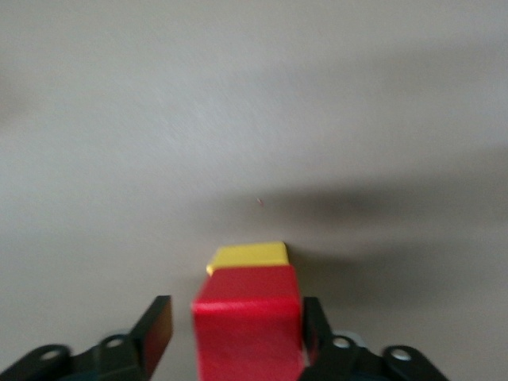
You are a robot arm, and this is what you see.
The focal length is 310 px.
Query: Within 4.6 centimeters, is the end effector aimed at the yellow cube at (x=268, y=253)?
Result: yes
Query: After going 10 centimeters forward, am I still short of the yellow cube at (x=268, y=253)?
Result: no
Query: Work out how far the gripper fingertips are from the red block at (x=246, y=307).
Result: 3 centimeters
